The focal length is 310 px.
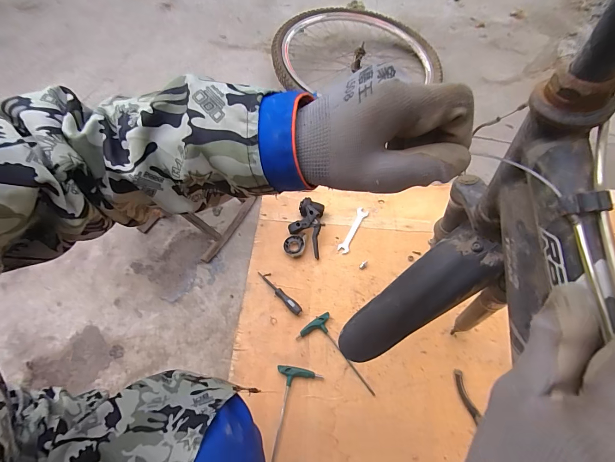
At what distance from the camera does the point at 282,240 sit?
81.2 cm

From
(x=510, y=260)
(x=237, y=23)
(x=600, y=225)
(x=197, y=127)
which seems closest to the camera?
(x=600, y=225)

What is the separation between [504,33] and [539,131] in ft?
4.87

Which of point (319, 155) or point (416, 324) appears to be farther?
point (416, 324)

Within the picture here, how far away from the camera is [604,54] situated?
169 millimetres

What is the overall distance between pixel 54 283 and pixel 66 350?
18.8 centimetres

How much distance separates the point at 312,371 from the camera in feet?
2.12

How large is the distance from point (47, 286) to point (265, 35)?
4.112ft

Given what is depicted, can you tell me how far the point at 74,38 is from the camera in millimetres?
1390

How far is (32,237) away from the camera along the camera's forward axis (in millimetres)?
293

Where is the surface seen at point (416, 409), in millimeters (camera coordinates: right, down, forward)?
(205, 336, 591)

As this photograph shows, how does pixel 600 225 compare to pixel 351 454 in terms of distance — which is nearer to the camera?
pixel 600 225

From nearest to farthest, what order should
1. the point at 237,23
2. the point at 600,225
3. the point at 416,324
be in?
the point at 600,225 → the point at 416,324 → the point at 237,23

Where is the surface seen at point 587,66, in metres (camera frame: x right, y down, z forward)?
(0.157, -0.092, 0.176)

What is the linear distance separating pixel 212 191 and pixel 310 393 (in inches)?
20.02

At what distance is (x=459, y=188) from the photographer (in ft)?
1.17

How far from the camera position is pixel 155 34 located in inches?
51.84

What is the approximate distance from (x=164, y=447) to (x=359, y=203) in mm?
716

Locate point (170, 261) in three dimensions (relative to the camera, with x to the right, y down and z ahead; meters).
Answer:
(-0.353, 0.079, 0.810)

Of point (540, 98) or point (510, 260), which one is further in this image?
point (510, 260)

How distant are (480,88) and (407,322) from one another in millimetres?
1134

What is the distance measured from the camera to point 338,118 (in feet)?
0.68

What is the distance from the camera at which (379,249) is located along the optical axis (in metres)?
0.80
